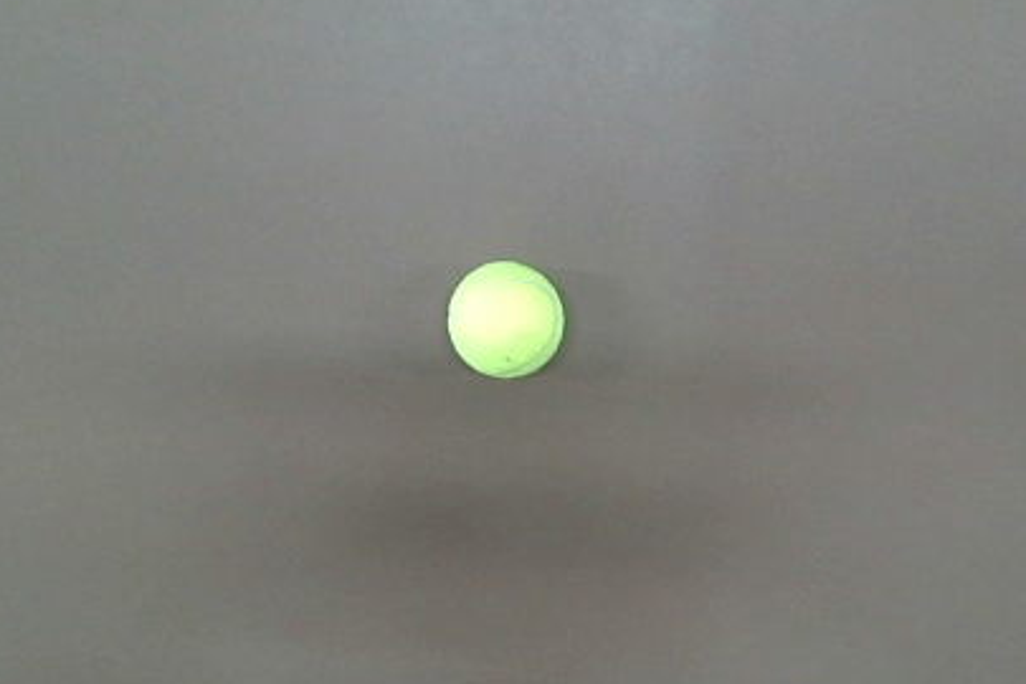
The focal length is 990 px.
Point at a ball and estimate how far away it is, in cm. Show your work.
Position in the image: (505, 317)
Edges: (447, 320), (566, 320)
Size in pixels = 566 - 447 = 119 px
Actual size ~ 6.7 cm
Depth = focal length * actual size / size in pixels = 990 * 6.7 / 119 = 55.7 cm
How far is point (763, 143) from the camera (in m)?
0.57
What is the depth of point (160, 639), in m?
0.64
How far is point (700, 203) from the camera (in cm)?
57.9
